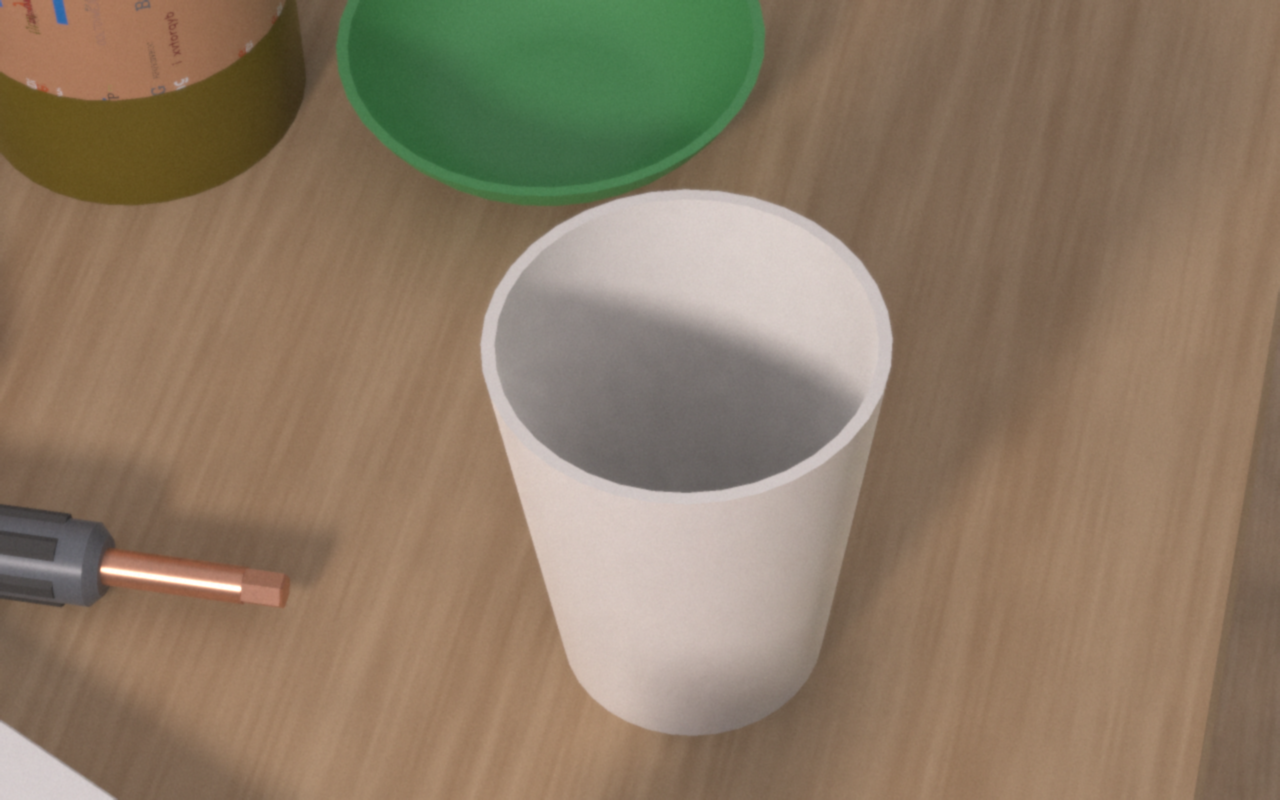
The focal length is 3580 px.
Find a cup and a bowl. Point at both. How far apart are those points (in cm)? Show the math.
Cup: pixel (688, 401), depth ≈ 84.4 cm
Bowl: pixel (548, 88), depth ≈ 96.7 cm
Difference in the image plane ≈ 9.2 cm
Depth difference = 96.7 - 84.4 = 12.3 cm
Distance = √(difference in the image plane² + depth difference²) = √(9.2² + 12.3²) = 15.4 cm
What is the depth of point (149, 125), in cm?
92.6
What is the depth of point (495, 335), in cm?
77.8
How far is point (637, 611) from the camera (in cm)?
79.0
